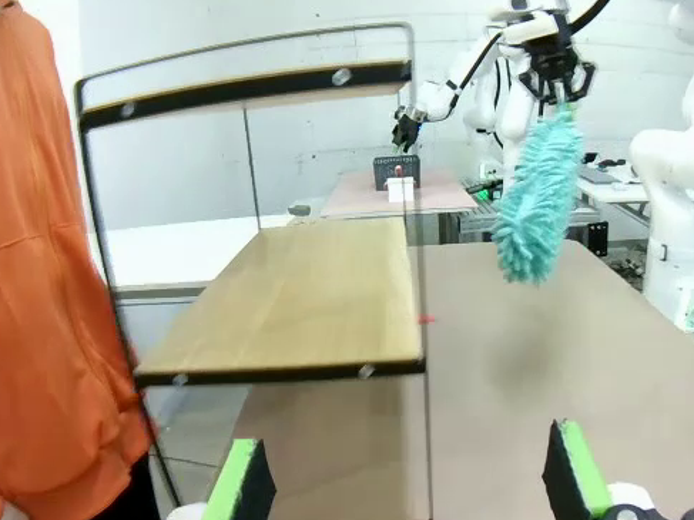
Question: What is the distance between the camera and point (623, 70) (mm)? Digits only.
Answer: 3280

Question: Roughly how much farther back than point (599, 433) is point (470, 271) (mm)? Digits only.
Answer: 489

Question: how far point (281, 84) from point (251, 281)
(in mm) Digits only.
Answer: 258

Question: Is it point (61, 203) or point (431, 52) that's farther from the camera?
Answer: point (431, 52)

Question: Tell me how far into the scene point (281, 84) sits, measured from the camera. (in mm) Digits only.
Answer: 273

